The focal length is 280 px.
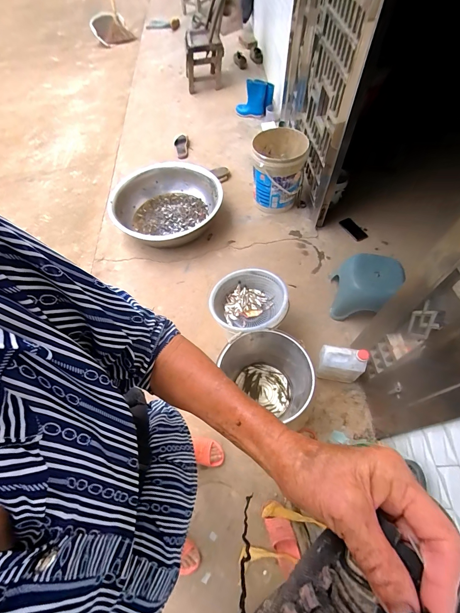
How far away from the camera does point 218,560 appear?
36.08 inches

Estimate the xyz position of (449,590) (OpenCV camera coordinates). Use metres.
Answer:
(0.108, 0.140, 0.141)

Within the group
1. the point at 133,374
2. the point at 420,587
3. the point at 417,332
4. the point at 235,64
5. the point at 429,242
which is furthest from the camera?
the point at 235,64

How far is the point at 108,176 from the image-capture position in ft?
6.20

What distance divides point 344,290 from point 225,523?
41.25 inches

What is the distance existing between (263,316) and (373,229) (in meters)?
0.93

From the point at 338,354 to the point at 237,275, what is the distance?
503 mm

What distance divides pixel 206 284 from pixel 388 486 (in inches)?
52.34

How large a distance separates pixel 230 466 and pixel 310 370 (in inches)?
18.85

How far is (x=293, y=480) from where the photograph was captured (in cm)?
18.7

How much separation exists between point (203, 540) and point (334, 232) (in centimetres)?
154.8

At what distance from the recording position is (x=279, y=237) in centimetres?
162.3

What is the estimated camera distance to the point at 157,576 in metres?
0.28

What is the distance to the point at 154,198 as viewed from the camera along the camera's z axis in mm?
1740

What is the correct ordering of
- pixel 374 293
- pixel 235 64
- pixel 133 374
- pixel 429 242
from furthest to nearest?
1. pixel 235 64
2. pixel 429 242
3. pixel 374 293
4. pixel 133 374

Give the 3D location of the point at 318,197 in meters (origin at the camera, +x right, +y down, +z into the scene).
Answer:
(0.484, -0.597, 1.581)

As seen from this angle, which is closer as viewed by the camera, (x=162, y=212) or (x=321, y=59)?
(x=321, y=59)

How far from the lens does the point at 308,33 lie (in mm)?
1376

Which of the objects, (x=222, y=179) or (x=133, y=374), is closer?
(x=133, y=374)

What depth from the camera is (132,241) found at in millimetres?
1554

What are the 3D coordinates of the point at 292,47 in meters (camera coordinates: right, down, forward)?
(0.346, -1.429, 1.596)

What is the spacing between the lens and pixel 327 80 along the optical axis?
125.9 cm

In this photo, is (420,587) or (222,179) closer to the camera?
(420,587)
